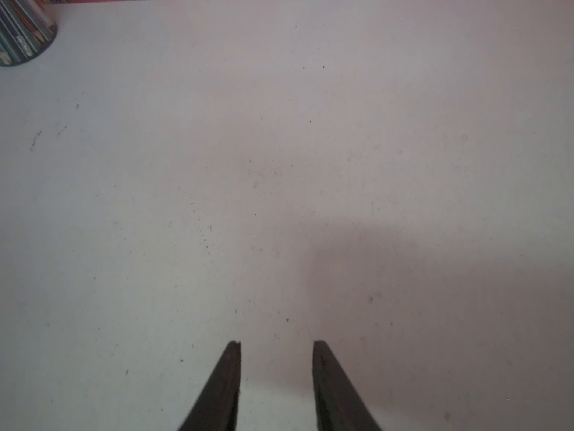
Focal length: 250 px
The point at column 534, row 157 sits 0.188m from the camera.
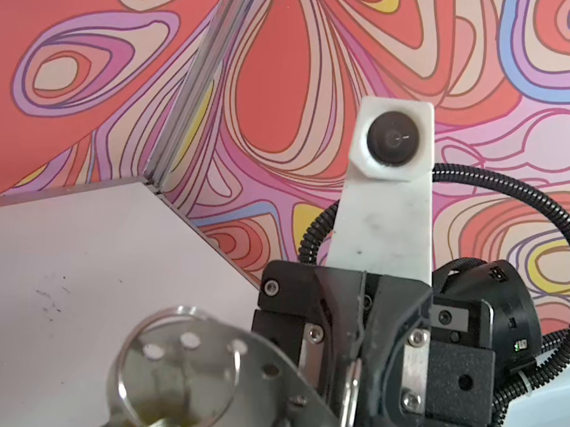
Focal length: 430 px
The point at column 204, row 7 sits 0.775m from the camera.
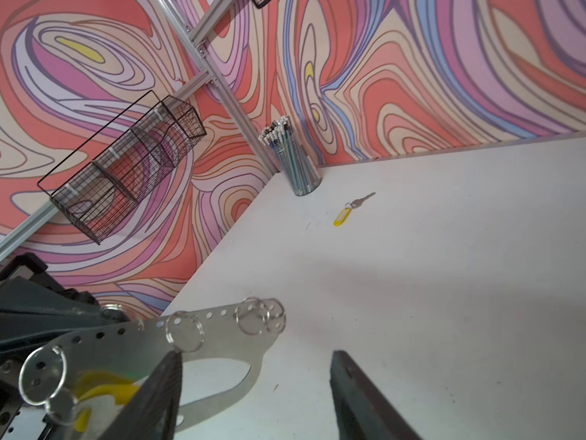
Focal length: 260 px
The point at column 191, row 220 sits 0.771m from the camera.
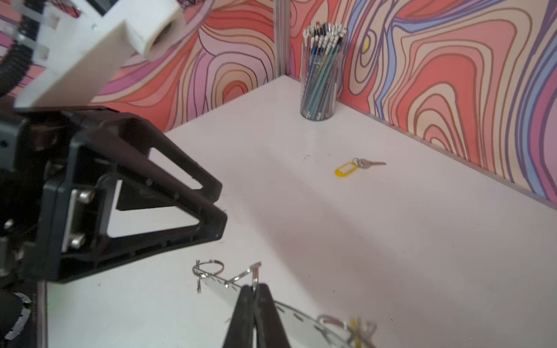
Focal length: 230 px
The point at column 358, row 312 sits 0.320m from the camera.
